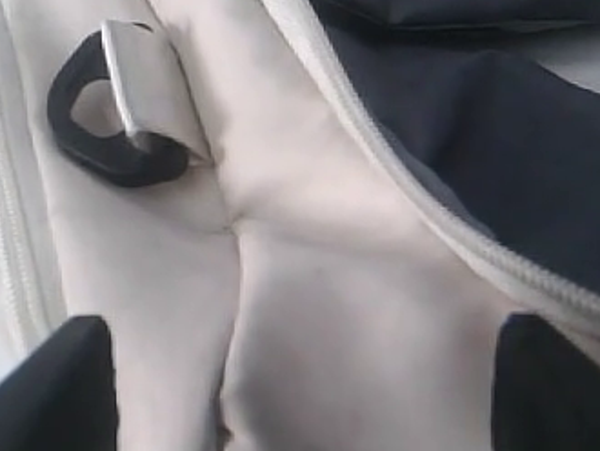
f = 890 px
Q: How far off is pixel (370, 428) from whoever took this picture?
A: Roughly 14.5 centimetres from the viewpoint.
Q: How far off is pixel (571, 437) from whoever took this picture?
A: Roughly 9.4 centimetres from the viewpoint.
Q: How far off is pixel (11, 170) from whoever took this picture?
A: Roughly 19.5 centimetres from the viewpoint.
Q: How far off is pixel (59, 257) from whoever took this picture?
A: Roughly 17.9 centimetres from the viewpoint.
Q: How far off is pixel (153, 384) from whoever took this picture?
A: Roughly 15.1 centimetres from the viewpoint.
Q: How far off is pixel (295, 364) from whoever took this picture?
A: Roughly 15.0 centimetres from the viewpoint.
